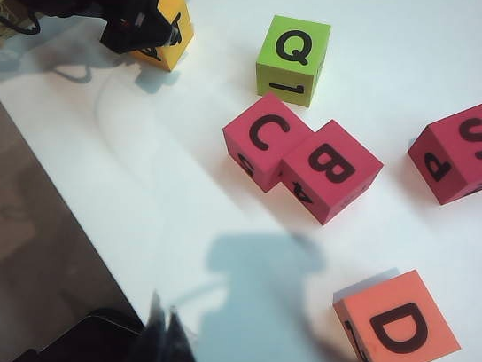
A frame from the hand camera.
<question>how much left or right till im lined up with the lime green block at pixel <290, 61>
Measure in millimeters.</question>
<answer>75 millimeters right, approximately.</answer>
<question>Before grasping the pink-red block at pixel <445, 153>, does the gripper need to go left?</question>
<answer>No</answer>
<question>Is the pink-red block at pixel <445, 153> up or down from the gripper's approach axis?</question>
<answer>You'd move down.</answer>
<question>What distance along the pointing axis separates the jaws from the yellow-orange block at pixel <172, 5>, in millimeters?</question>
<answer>About 334 millimeters, forward only.</answer>
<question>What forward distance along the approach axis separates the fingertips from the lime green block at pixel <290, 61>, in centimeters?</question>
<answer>Roughly 27.0 centimeters.</answer>
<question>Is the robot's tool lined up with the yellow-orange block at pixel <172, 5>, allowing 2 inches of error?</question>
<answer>Yes</answer>
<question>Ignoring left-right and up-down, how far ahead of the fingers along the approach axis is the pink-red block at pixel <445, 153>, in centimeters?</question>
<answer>It's 19.1 centimeters.</answer>
